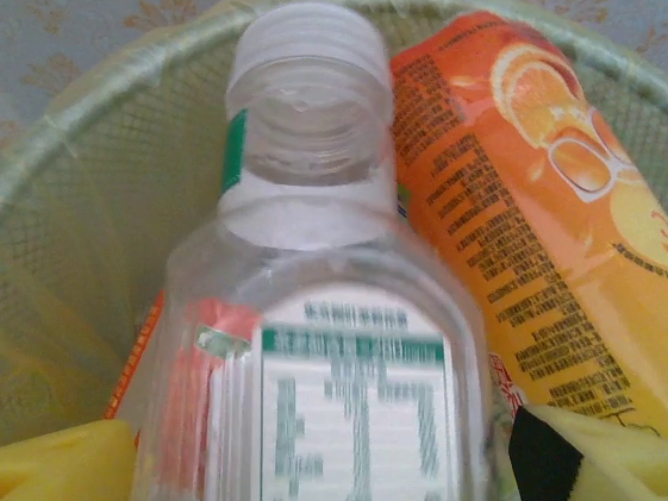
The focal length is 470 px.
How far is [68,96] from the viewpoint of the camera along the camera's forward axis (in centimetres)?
10.8

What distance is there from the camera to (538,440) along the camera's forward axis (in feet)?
0.271

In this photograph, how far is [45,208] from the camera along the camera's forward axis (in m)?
0.102

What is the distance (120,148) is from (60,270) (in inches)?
1.36

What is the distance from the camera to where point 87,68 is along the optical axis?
0.967 feet

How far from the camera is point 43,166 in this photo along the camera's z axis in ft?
0.330

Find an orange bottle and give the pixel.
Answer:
(536, 208)

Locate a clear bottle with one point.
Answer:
(345, 423)

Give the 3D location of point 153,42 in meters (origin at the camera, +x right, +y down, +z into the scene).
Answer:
(-0.047, -0.054, 0.119)

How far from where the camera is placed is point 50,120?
104 millimetres

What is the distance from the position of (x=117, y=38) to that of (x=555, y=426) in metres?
0.301

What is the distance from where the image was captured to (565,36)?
16.8cm

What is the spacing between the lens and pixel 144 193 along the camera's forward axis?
0.135 metres

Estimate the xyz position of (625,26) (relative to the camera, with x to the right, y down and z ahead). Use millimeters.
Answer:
(175, -134, 288)

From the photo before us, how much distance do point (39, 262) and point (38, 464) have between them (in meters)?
0.050

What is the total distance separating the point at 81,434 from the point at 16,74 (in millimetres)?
308

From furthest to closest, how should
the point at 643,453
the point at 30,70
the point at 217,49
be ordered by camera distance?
the point at 30,70 > the point at 217,49 > the point at 643,453

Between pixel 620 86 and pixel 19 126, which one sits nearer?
pixel 620 86

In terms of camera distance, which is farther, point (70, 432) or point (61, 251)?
point (61, 251)
